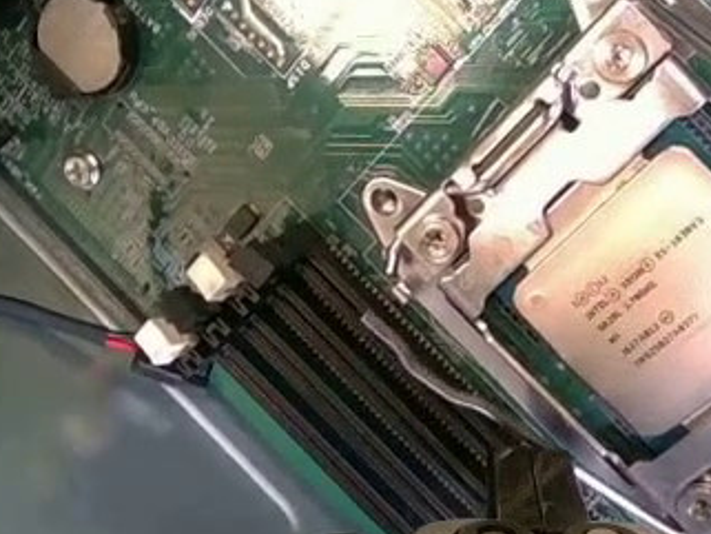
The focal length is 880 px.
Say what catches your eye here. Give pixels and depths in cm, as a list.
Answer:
- cpu (674, 284): 14.4 cm
- green board (173, 138): 18.5 cm

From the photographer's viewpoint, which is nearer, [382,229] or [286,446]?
[382,229]

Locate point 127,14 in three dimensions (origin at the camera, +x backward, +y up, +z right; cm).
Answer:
(-17.9, 5.0, -4.5)

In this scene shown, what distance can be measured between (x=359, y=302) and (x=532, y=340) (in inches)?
1.39

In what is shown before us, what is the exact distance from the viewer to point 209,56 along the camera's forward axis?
0.176 metres

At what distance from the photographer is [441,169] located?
0.535 feet

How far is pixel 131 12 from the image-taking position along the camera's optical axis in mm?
180

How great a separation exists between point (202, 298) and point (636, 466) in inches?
3.52

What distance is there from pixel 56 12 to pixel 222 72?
0.036 m

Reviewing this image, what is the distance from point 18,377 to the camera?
176 millimetres

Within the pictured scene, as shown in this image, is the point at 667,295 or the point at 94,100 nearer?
the point at 667,295

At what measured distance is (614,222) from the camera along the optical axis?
0.477ft

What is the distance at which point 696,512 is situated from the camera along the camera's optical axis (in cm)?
15.6

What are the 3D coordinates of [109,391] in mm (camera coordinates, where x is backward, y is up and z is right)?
(-187, -25, -50)

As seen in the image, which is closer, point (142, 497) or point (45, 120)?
point (142, 497)

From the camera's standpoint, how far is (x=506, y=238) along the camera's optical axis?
0.155 metres

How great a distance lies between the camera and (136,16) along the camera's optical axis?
7.08 inches

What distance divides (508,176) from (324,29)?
4.5 cm
